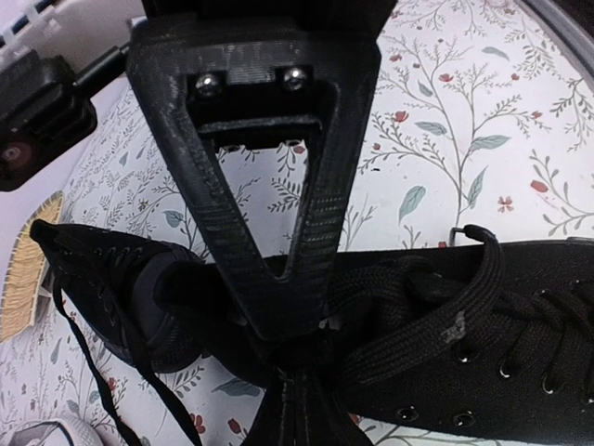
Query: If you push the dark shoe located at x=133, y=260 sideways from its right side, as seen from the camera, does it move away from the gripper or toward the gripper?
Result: away from the gripper
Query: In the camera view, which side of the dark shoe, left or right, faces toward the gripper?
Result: right
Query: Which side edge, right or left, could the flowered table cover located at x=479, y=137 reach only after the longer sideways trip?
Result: left
